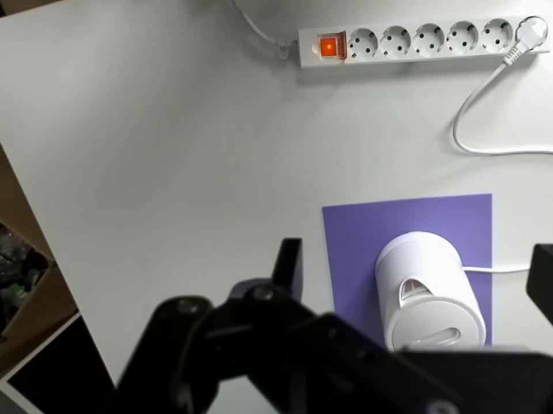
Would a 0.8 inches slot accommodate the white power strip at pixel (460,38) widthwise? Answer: No.
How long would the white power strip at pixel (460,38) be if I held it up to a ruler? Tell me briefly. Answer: Approximately 10.9 inches.
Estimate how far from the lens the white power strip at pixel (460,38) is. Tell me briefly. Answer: 21.7 inches.
